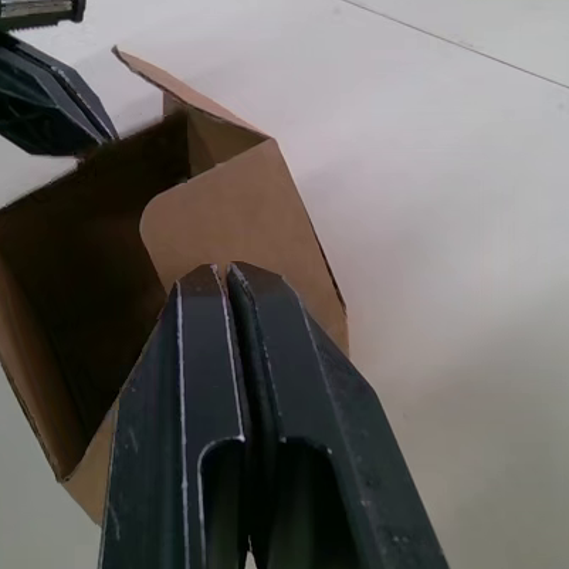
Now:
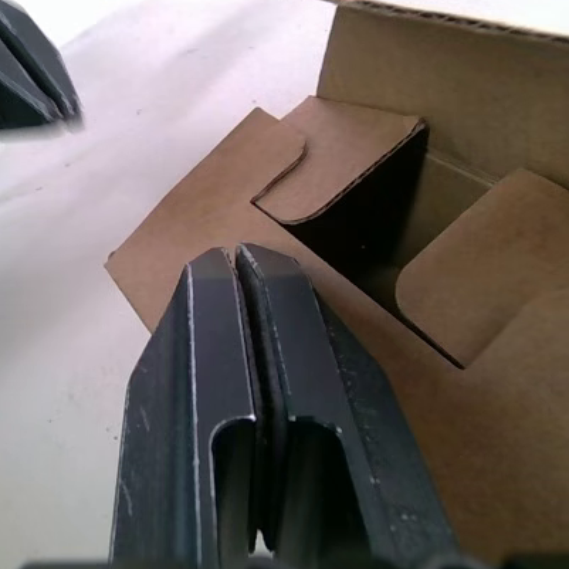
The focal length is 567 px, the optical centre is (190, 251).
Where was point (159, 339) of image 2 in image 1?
on the gripper
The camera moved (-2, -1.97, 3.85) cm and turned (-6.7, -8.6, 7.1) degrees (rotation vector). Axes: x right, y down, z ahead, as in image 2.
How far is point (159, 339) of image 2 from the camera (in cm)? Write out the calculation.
Match in image 1: it moves with the camera, so can't triangulate
Depth ≈ 7.3 cm
